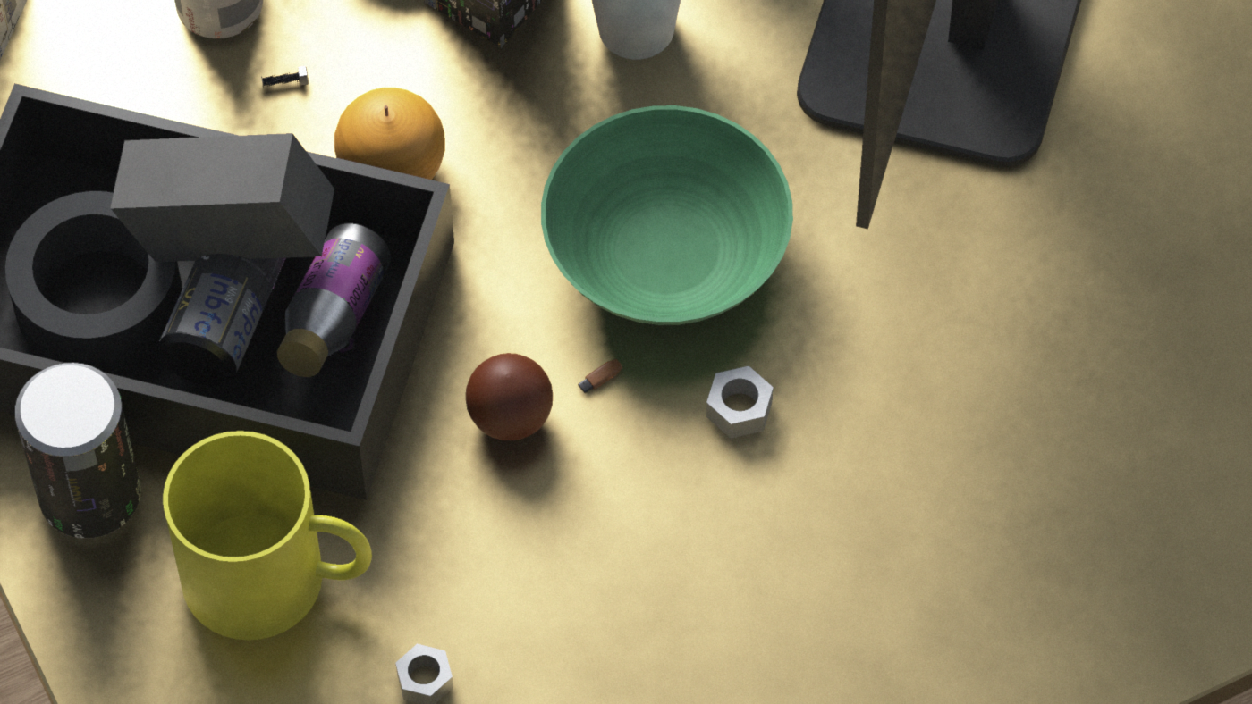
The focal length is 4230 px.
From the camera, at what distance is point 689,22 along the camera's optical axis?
9.529 feet

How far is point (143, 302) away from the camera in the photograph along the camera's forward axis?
8.991 feet

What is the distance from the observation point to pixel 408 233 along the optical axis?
9.217 ft

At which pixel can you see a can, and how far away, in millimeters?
(78, 450), 2610 millimeters

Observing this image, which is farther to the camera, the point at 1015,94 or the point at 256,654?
the point at 1015,94

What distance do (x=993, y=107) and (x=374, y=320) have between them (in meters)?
0.44

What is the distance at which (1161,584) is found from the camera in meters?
2.69

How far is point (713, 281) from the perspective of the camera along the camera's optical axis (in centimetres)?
279.8

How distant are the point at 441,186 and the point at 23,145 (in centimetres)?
29.1

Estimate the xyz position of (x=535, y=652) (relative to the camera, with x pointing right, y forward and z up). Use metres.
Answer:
(-0.057, 2.673, -0.190)

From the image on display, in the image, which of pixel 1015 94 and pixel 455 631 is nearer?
pixel 455 631

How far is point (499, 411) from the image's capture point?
8.872 ft

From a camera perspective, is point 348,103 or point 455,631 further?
point 348,103

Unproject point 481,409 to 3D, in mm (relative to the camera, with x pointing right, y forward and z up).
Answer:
(-93, 2709, -37)

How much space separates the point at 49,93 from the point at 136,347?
0.598ft

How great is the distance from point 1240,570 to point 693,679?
1.174ft

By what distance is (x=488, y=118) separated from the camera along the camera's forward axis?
286.8cm

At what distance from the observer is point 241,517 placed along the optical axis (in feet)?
8.91
